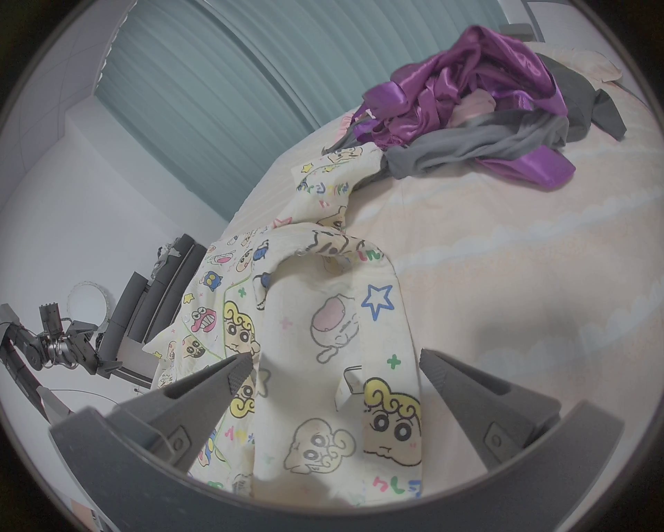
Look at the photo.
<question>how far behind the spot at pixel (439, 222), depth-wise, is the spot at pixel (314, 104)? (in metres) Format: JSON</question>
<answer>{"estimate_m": 0.875}</answer>
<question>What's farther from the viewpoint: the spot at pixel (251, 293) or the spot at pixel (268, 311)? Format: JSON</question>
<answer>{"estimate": "spot at pixel (251, 293)"}</answer>
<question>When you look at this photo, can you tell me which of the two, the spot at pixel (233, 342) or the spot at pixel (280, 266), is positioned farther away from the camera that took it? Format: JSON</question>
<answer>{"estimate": "spot at pixel (233, 342)"}</answer>
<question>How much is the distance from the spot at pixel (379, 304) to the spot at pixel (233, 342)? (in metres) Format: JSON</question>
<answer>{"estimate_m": 0.124}</answer>
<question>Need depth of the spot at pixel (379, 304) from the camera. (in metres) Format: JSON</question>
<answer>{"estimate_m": 0.116}</answer>
